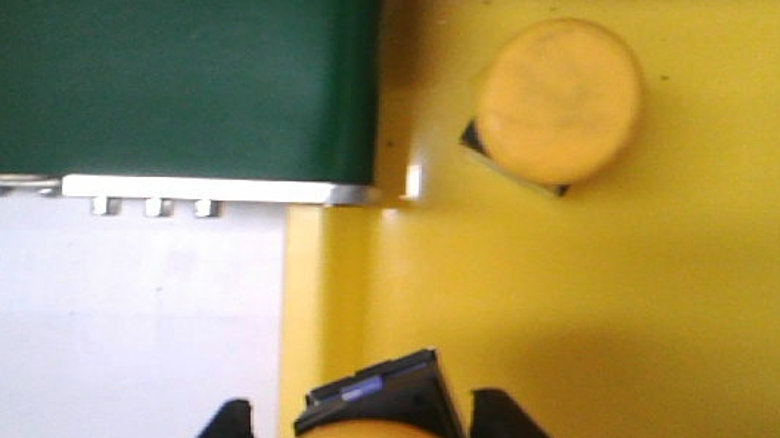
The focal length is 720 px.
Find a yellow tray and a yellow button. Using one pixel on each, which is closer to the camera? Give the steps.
Yellow tray: at (649, 307), depth ≈ 24.0 cm
Yellow button: at (561, 90), depth ≈ 17.1 cm
Compare the depths: 17.1 < 24.0
Closer: yellow button
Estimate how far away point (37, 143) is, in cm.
18.9
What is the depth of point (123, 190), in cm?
18.7
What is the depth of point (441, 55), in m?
0.244
